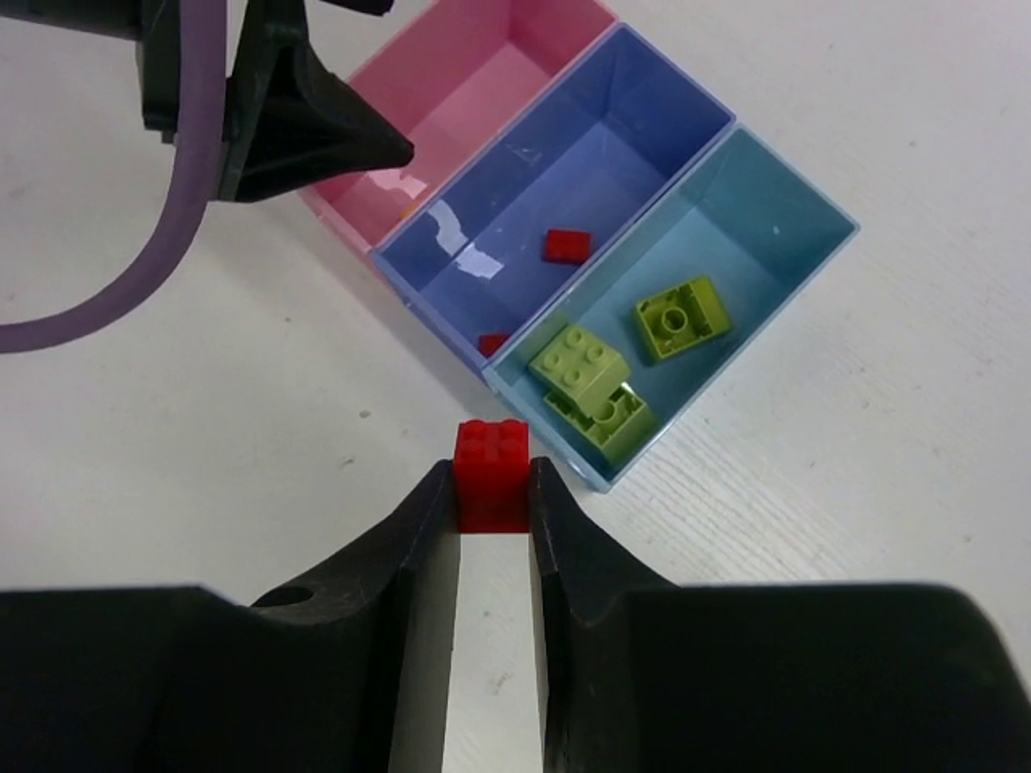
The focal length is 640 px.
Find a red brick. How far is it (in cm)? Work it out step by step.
Position in the image: (493, 467)
Edge pixels: (455, 476), (527, 476)
Span in the image = 527 − 455 = 72 px
Physical span ≈ 1.5 cm
Depth = focal length × physical span ÷ span in the image = 640 × 1.5 ÷ 72 = 13.3 cm
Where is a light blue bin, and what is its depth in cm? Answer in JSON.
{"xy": [757, 226], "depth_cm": 33.3}
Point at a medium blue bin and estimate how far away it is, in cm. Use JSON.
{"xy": [596, 145], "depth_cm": 36.2}
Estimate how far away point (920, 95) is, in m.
0.366
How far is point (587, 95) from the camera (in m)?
0.327
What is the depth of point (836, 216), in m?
0.283
